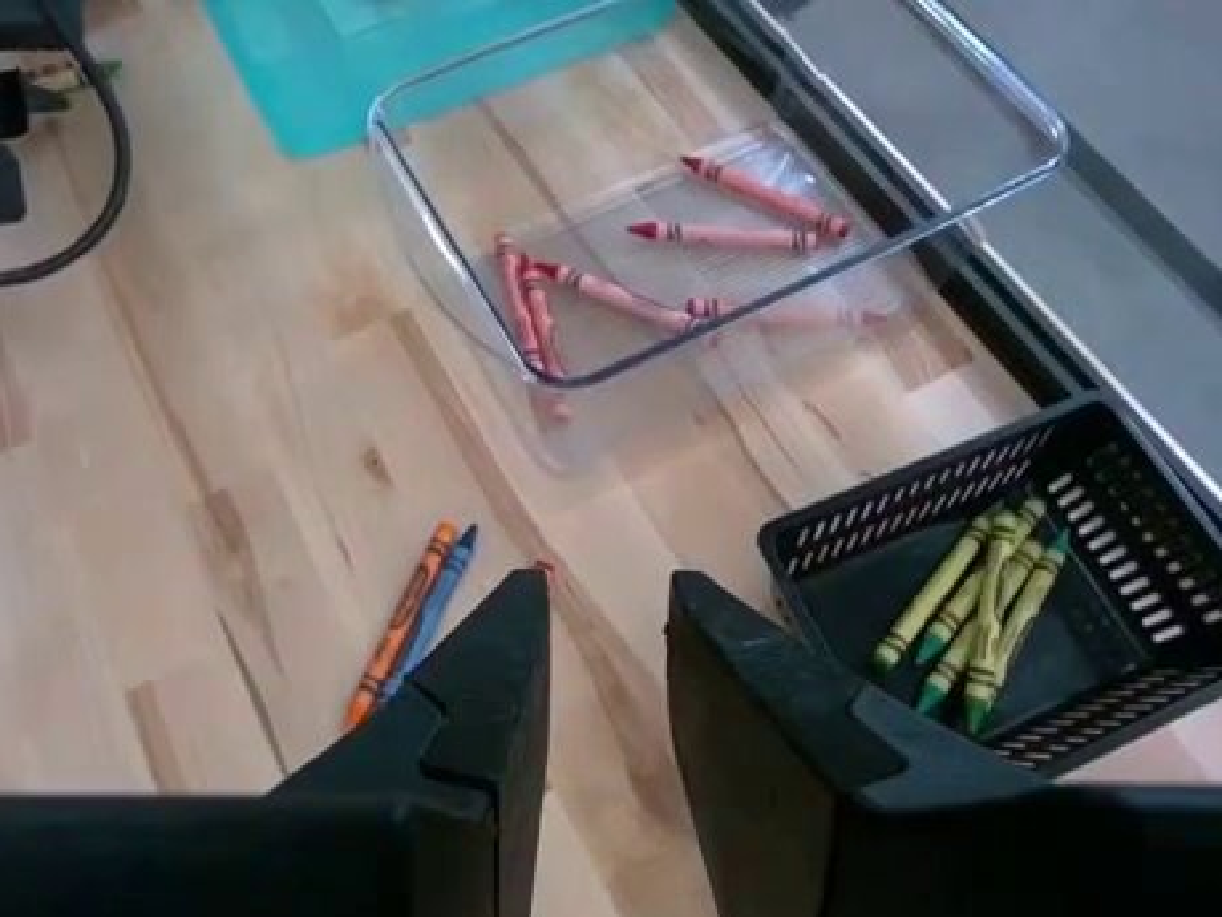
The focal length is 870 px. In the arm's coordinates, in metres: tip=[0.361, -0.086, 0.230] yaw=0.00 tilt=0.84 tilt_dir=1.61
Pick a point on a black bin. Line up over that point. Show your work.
Black bin: pixel (1002, 599)
Where the gripper would land: (596, 815)
Gap right in the image ≈ 0.162 m
Gap up in the image ≈ 0.079 m
Image right, in the arm's axes = (cos(yaw), sin(yaw)) = (cos(0.00), sin(0.00)) = (1.000, 0.000)
Image up, in the arm's axes = (-sin(yaw), cos(yaw)) = (0.000, 1.000)
Move = gap right * image right + gap up * image up = 0.162 * (1.000, 0.000) + 0.079 * (0.000, 1.000) = (0.162, 0.079) m
Target = tip + move = (0.361, -0.086) + (0.162, 0.079) = (0.523, -0.007) m
Distance to move = sqrt(0.162^2 + 0.079^2) = 0.180 m
Already lined up (within 0.02 m)? 0.180 >= 0.02, so no
